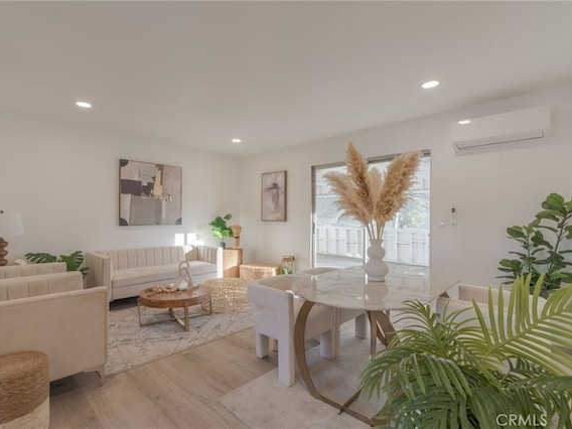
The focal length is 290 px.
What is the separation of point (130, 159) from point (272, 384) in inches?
160

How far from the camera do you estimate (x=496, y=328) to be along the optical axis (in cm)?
103

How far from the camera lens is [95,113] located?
358 cm

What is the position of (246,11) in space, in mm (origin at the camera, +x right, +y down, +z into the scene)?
(-256, -1290, 1814)

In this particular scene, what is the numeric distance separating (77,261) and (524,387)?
456 centimetres

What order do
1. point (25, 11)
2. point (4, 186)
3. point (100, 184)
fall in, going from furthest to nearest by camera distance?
1. point (100, 184)
2. point (4, 186)
3. point (25, 11)

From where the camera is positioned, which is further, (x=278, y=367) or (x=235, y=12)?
(x=278, y=367)

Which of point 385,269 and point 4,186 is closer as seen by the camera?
point 385,269

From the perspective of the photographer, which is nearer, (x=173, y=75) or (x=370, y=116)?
(x=173, y=75)

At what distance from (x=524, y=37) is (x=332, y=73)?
1387 mm

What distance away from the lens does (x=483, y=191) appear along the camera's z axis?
349cm

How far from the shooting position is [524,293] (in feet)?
3.01

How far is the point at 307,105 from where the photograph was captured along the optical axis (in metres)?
3.42

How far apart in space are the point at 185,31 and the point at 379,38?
55.0 inches

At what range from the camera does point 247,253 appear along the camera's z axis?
20.5ft

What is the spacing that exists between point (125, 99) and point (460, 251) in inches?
172

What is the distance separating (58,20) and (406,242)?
4.43 m

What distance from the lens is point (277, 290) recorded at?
2202 mm

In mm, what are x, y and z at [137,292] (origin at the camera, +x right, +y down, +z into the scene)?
(-2101, 1102, 3945)

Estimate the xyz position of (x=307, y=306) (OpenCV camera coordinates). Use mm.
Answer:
(151, 659, 2061)

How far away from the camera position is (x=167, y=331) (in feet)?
10.2

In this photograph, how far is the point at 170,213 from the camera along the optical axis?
510cm

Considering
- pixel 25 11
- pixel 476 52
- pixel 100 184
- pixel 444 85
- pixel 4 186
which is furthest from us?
pixel 100 184
